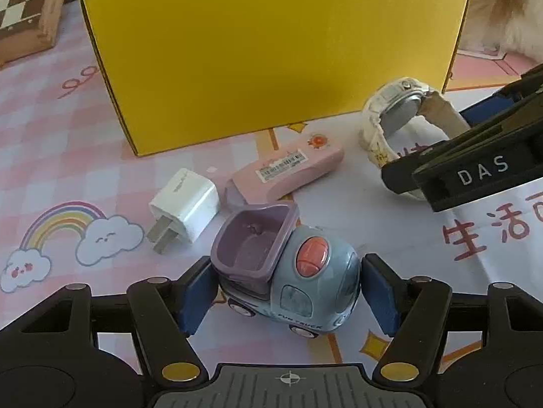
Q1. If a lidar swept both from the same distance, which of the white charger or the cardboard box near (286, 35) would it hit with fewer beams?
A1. the white charger

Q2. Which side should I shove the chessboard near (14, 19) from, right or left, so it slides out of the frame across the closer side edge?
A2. right

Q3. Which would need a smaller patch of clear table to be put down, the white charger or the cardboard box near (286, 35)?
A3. the white charger

